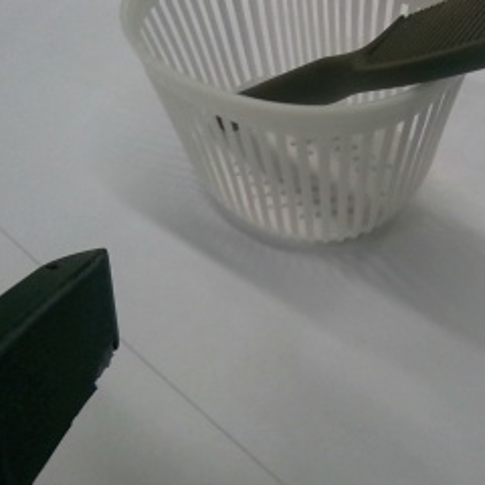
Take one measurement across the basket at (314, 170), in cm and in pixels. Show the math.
Actual size ≈ 10.9 cm
Edge pixels: (172, 121), (445, 121)
Size in pixels = 445 − 172 = 273 px
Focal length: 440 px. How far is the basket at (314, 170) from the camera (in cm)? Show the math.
Distance from the camera = focal length × actual size / size in pixels = 440 × 10.9 / 273 = 17.6 cm
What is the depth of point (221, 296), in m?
0.21
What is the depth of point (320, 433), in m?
0.17
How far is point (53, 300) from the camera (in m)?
0.07
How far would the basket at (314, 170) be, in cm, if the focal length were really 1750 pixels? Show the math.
Distance from the camera = focal length × actual size / size in pixels = 1750 × 10.9 / 273 = 69.9 cm
